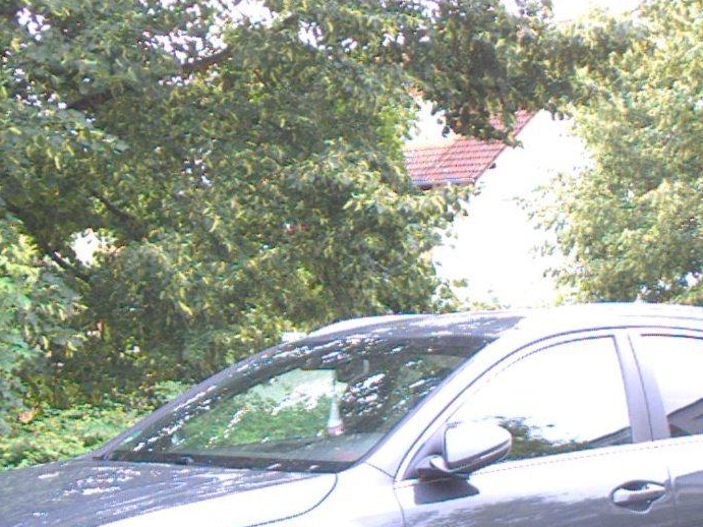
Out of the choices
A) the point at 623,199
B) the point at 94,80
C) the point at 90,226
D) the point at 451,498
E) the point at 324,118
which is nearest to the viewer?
the point at 451,498

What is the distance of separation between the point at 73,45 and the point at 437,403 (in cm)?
488

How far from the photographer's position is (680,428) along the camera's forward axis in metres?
5.43

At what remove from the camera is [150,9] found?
9.62 meters

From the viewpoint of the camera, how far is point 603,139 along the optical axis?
1894 cm

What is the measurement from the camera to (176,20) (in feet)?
31.9

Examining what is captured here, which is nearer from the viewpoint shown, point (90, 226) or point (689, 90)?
point (90, 226)

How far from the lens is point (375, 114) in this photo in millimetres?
12076

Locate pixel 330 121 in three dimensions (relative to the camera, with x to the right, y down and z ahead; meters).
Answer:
(-0.15, -0.88, 10.78)

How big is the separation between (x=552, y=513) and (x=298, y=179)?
4.83m

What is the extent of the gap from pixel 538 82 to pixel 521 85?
0.41 feet

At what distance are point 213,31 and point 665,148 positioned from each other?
24.9 feet

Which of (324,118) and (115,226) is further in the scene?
(115,226)

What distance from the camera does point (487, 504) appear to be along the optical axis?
4760 mm

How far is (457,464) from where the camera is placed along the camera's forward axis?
458cm

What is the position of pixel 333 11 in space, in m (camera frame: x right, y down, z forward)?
(-0.11, -1.35, 9.31)

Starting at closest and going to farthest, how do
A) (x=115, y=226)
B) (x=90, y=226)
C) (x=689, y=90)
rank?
(x=90, y=226) < (x=115, y=226) < (x=689, y=90)

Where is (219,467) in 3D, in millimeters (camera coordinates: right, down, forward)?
(-386, 569, 4778)

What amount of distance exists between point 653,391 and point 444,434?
97 cm

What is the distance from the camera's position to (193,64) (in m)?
11.0

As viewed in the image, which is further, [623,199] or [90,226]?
[623,199]

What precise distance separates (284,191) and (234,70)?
81.6 inches

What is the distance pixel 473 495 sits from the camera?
4.82m
